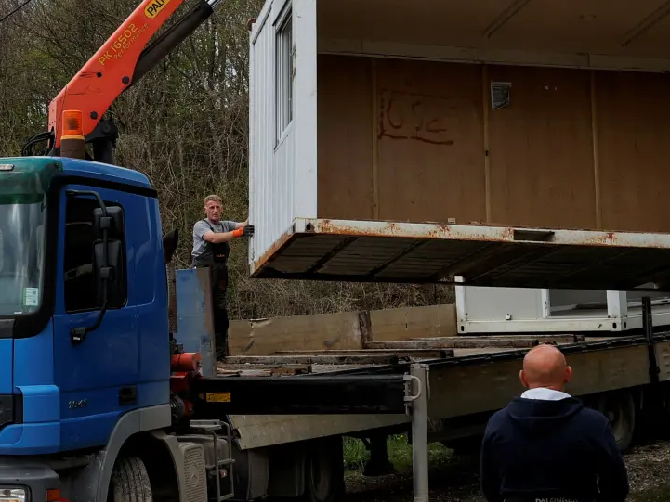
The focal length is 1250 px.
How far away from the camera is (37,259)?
693 centimetres

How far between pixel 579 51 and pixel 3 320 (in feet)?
20.0

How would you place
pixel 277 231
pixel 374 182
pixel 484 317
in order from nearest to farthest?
pixel 277 231 < pixel 374 182 < pixel 484 317

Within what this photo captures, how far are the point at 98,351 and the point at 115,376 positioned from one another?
283 millimetres

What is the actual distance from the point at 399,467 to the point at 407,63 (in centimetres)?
581

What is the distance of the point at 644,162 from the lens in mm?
11267

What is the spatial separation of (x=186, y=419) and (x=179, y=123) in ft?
47.5

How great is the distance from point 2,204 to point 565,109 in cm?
577

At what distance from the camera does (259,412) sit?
9090 mm

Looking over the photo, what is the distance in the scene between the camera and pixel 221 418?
9.37m

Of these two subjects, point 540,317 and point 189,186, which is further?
point 189,186

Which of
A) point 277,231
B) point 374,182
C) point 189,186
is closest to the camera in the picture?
point 277,231

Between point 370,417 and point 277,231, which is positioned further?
point 370,417

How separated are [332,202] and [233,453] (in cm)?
233

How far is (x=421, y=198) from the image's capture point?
428 inches

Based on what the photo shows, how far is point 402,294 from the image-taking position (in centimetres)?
2102

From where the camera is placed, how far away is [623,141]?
1124 centimetres

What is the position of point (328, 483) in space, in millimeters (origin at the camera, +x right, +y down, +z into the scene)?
(-73, 2053, 11218)

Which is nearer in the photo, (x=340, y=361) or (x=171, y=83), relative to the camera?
(x=340, y=361)

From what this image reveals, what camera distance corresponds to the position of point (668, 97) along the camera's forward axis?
1133cm

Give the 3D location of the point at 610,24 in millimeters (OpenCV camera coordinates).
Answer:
(2169, -1803, 10105)

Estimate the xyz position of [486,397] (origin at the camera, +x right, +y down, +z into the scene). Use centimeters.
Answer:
(136, 133, 1171)

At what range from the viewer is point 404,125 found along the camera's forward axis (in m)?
10.8
